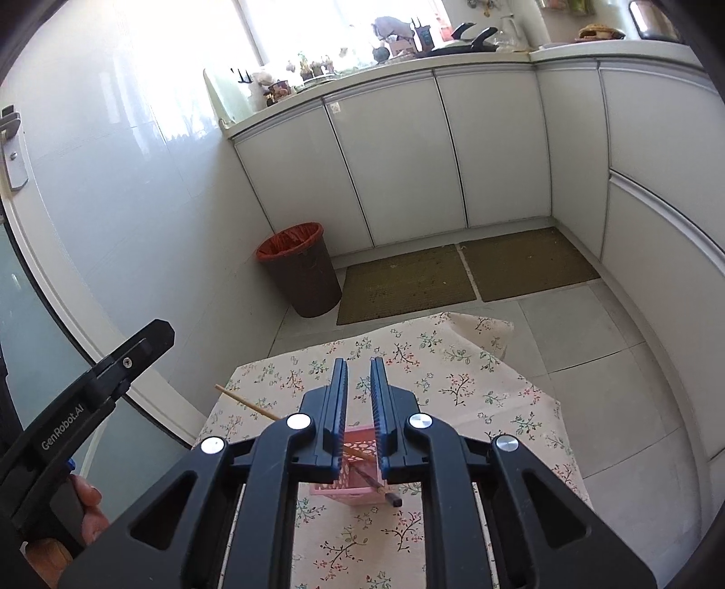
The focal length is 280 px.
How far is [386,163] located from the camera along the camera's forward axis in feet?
3.066

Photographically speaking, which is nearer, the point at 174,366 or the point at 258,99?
the point at 174,366

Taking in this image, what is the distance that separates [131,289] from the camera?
1.578 feet

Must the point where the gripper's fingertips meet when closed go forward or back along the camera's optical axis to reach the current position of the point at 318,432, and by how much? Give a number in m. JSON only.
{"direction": "back", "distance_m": 0.055}

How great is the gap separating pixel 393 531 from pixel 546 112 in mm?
1244

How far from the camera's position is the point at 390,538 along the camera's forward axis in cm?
23.9

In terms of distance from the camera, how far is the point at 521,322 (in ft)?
2.403

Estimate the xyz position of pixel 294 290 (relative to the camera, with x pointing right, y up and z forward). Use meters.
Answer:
(-0.229, 0.033, 0.997)

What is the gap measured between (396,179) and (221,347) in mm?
836

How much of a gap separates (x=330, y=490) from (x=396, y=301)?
80.0 centimetres

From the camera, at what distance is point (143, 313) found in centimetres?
50.9

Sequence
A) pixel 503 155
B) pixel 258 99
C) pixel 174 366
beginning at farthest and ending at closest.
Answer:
pixel 258 99
pixel 503 155
pixel 174 366

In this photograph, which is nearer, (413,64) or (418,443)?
(418,443)

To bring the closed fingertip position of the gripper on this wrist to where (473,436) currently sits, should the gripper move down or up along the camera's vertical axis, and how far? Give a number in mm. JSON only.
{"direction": "down", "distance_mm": 144}

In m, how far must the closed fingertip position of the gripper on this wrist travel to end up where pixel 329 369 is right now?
0.365

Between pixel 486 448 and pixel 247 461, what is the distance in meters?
0.066

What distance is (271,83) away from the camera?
1.146 m

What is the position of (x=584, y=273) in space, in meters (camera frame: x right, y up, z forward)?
(0.819, 0.095, 0.763)

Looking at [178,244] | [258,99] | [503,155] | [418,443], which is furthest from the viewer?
[258,99]

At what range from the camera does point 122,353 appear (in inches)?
4.08

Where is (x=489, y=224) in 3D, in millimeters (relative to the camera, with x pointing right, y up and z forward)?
(549, 316, 1046)

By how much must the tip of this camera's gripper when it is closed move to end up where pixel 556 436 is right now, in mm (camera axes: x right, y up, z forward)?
(256, -141, 132)

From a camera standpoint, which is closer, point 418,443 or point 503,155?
point 418,443

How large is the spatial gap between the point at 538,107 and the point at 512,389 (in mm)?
1009

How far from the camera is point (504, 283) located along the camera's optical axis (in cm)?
87.9

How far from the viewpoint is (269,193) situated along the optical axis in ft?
3.427

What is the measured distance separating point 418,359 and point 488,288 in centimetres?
58.2
